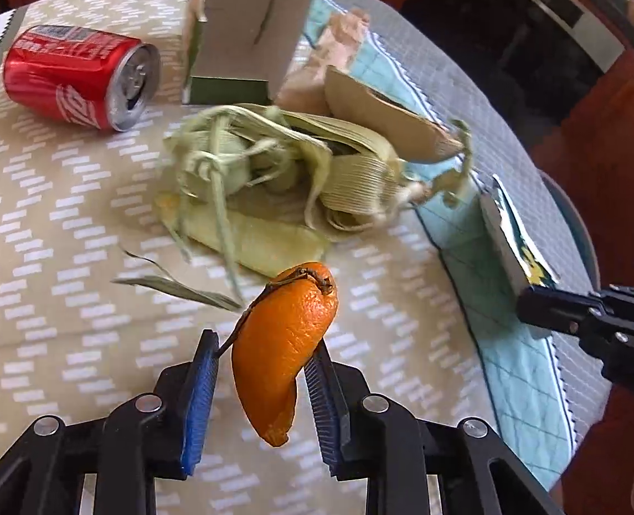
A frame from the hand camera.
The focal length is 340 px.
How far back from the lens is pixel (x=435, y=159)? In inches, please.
7.2 inches.
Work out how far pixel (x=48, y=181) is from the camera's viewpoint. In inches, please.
5.5 inches.
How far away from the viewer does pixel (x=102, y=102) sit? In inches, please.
5.2 inches.
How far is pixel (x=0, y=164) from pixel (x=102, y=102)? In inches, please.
3.2 inches.
